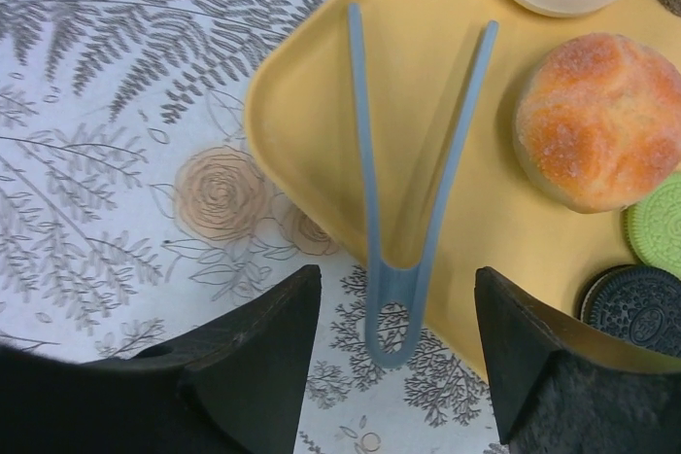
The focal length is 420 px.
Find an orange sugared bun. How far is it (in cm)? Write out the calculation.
Pixel: (602, 119)
Edge pixels: (555, 200), (650, 48)
Size in pixels = sqrt((650 - 555)**2 + (200 - 48)**2) = 179 px
True size ~ 6.4 cm
Depth = focal length * true size / size in pixels = 420 * 6.4 / 179 = 15.0 cm
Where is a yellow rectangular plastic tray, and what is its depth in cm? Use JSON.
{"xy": [304, 114], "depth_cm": 17.2}
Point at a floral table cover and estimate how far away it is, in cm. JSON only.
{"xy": [100, 182], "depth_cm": 16.9}
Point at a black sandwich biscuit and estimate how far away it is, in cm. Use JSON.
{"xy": [641, 311], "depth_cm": 16.0}
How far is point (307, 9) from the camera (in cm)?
17.9
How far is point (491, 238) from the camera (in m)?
0.17
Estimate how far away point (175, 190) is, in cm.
17.1
